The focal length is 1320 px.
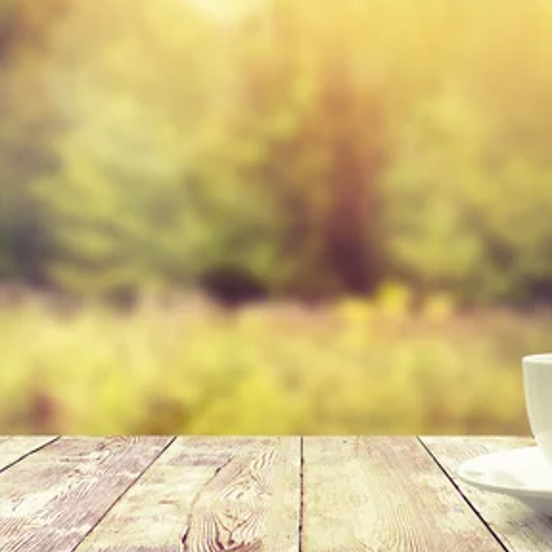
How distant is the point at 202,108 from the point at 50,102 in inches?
13.4

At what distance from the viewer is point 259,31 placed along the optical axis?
9.71 feet

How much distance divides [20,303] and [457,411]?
3.32 ft

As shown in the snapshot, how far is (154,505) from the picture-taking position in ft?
2.49

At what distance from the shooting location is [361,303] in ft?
9.73

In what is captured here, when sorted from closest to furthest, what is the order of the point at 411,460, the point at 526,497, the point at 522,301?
the point at 526,497
the point at 411,460
the point at 522,301

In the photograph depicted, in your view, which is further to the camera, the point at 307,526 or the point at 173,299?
the point at 173,299

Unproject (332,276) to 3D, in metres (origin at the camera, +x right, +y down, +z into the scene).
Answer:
(0.13, 0.00, 2.97)

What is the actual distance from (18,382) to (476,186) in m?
1.13

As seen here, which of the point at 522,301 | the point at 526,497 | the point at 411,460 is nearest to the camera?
the point at 526,497

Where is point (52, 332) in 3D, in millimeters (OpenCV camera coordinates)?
(-504, 127, 3003)

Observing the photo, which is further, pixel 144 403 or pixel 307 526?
pixel 144 403

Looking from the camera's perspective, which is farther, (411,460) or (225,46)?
(225,46)

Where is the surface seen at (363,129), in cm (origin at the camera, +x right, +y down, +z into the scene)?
(20, -33, 295)

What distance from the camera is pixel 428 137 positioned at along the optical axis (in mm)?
2941

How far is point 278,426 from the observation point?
303cm

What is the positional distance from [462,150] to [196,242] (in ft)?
2.09

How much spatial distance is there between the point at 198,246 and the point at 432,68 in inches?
26.2

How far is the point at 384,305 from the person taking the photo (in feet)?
9.72

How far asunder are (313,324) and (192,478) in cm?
214

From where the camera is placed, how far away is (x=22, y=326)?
300 cm

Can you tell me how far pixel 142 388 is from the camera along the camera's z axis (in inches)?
119

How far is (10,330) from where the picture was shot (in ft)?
9.83
